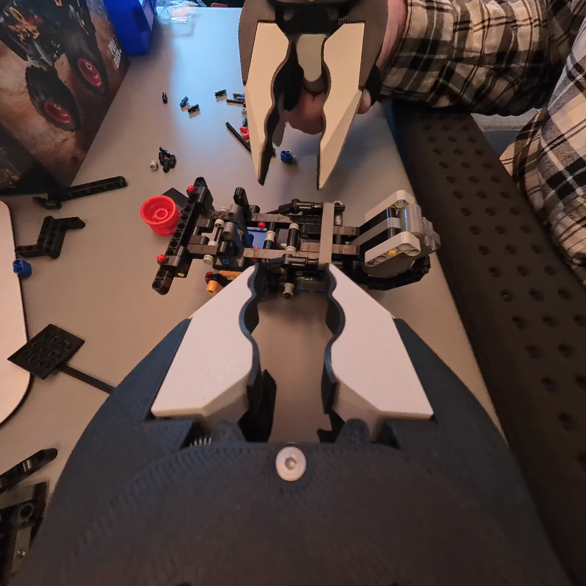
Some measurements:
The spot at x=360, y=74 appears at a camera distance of 0.16 m.
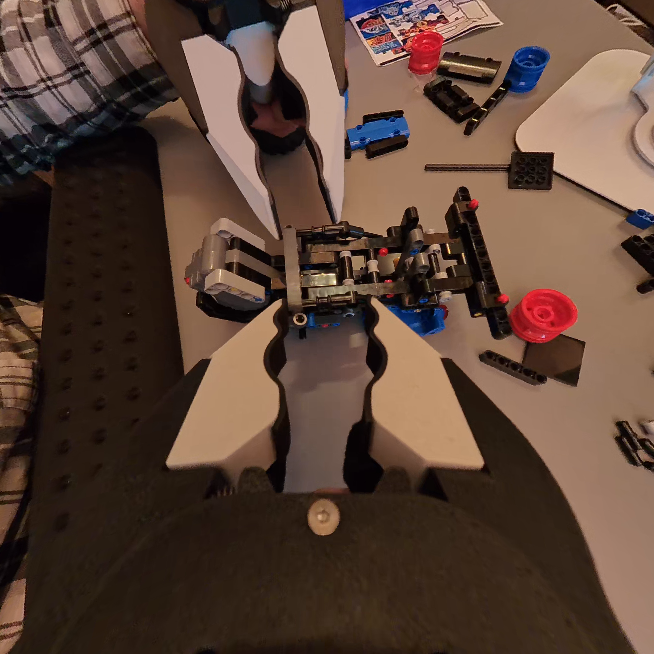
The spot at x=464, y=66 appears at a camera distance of 0.27 m.
